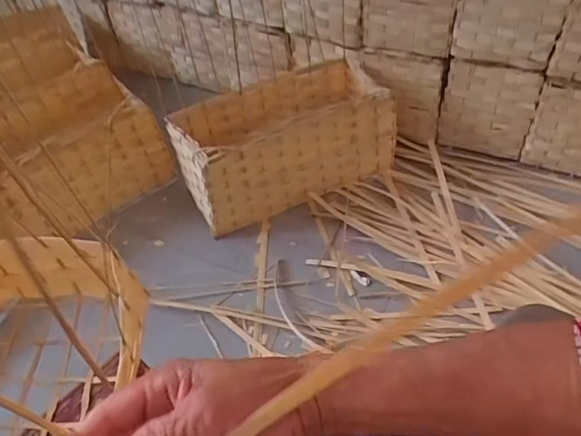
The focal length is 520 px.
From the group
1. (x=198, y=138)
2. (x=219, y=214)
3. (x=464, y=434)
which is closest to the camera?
(x=464, y=434)

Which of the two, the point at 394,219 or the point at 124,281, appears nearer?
the point at 124,281

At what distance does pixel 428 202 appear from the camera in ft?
3.589

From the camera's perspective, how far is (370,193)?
3.688ft

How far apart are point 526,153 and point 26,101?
111.0 centimetres

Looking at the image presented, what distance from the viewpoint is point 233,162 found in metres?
1.005

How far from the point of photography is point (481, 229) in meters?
1.036

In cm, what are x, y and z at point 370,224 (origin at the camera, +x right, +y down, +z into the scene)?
(16.4, 1.3, 107.2)

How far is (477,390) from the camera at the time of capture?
30.2cm

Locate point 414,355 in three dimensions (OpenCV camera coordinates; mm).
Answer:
(76, 85, 322)

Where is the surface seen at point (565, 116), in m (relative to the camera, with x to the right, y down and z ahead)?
(0.516, -0.191, 0.976)

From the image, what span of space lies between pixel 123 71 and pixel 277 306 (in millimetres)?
1169

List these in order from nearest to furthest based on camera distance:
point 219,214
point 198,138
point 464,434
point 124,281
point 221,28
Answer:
point 464,434 < point 124,281 < point 219,214 < point 198,138 < point 221,28

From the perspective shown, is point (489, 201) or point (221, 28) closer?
point (489, 201)

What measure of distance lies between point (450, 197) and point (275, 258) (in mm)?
388

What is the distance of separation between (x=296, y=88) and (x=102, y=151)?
467 millimetres

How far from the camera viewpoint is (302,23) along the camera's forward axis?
1301 millimetres

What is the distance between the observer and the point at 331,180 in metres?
1.130

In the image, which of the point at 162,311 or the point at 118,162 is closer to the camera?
the point at 162,311

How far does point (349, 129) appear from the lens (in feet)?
3.522

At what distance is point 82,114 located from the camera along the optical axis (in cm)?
124.8

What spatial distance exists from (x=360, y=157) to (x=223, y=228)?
0.330m

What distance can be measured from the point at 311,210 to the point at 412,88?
354 millimetres
